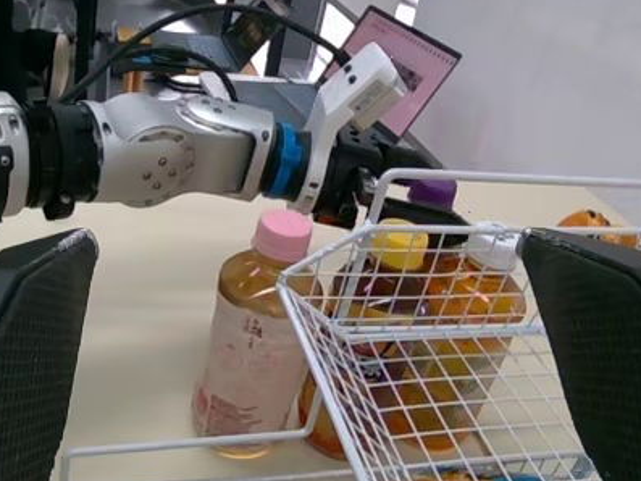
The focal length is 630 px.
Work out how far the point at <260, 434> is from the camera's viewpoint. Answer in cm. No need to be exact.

~31 cm.

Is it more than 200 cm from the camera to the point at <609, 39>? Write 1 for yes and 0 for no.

0

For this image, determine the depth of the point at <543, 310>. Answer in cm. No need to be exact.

~10 cm.

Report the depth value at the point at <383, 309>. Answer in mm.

~356 mm.

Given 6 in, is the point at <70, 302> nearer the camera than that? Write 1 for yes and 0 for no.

1

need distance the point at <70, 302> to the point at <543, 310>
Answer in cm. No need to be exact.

~7 cm.

